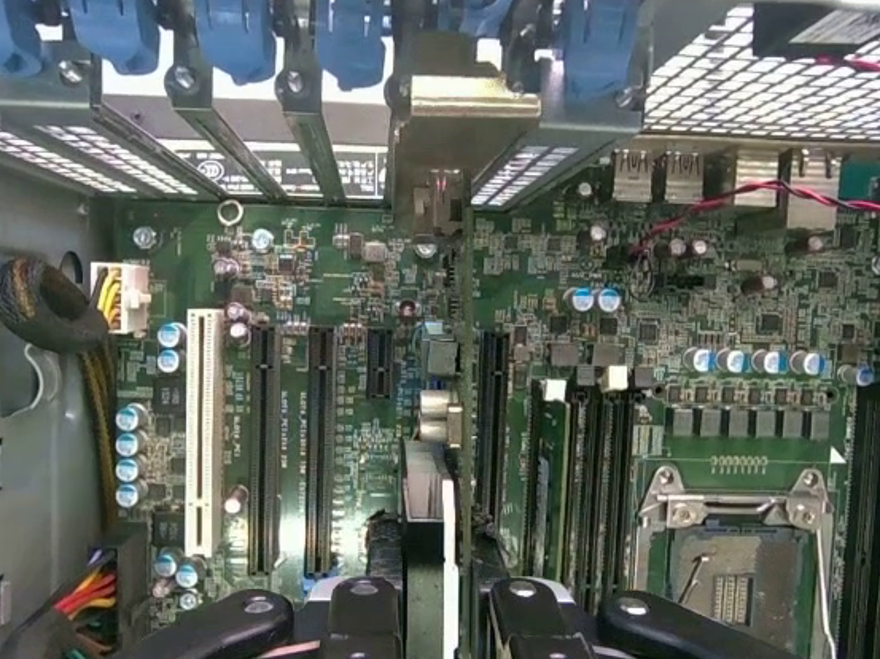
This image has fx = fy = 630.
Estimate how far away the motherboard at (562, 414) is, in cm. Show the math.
Real span ≈ 27.4 cm
Endpoints: (119, 388), (854, 432)
Span in the image = √((854 − 119)² + (432 − 388)²) = 736 px
Distance = focal length × real span / span in the image = 630 × 27.4 / 736 = 23.5 cm
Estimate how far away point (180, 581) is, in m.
0.223
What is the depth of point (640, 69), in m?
0.117
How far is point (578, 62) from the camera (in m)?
0.106
